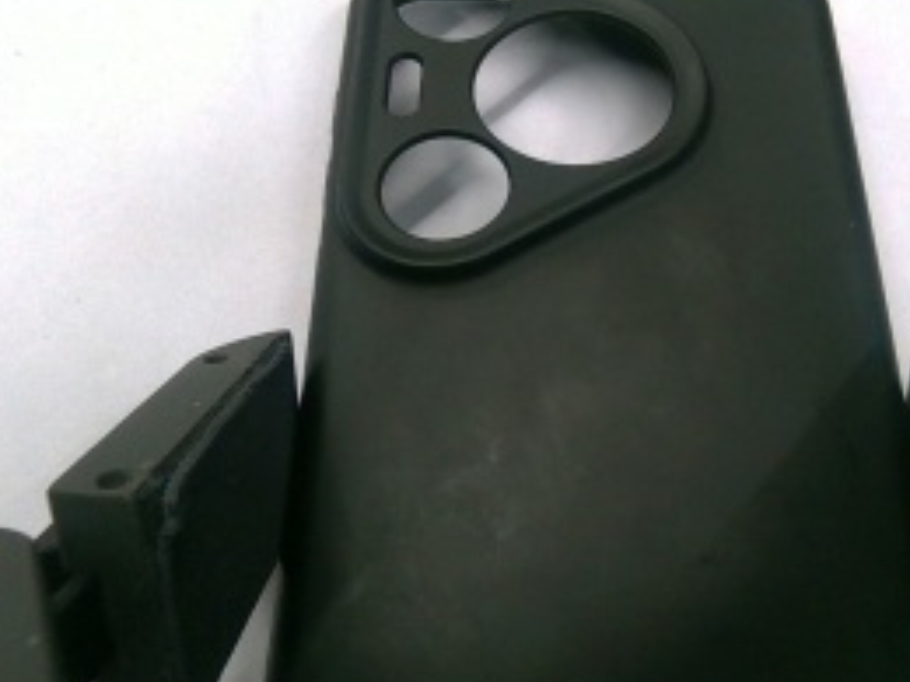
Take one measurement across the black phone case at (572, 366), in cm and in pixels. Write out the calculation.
Actual span: about 6.7 cm
Opposite edges: (308, 365), (893, 368)
Span in the image = sqrt((893 - 308)^2 + (368 - 365)^2) = 585 px
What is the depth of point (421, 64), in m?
0.101
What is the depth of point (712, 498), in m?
0.081
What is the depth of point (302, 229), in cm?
11.7
